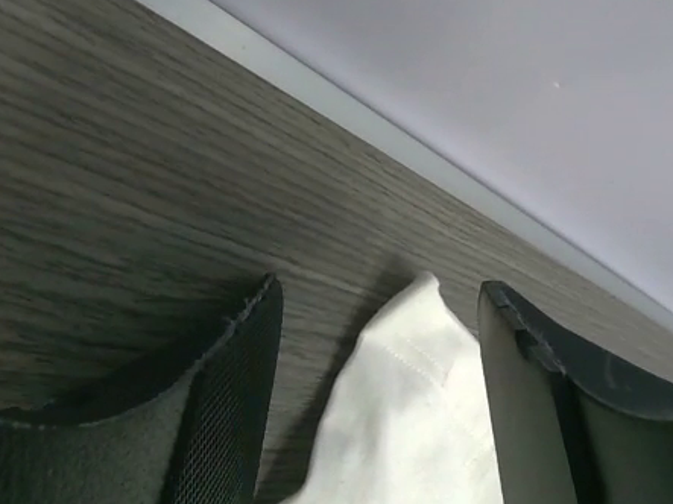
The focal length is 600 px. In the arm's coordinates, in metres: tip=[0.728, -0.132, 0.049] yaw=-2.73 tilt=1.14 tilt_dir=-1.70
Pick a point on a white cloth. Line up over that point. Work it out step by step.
White cloth: at (400, 498)
Where the gripper would land: (322, 284)
Error right in the picture ≈ 0.034 m
Error up in the picture ≈ -0.070 m
Picture right, in the arm's axes = (cos(yaw), sin(yaw)) = (cos(-2.73), sin(-2.73)) = (-0.916, -0.400)
Picture up, in the arm's axes = (-sin(yaw), cos(yaw)) = (0.400, -0.916)
Move = error right × picture right + error up × picture up = 0.034 × (-0.916, -0.400) + (-0.070) × (0.400, -0.916) = (-0.059, 0.051) m
Goal = tip + move = (0.728, -0.132) + (-0.059, 0.051) = (0.669, -0.081) m
Distance to move = √((-0.059)² + 0.051²) = 0.078 m
Lined up before moving (within 0.02 m)? 0.078 ≥ 0.02, so no
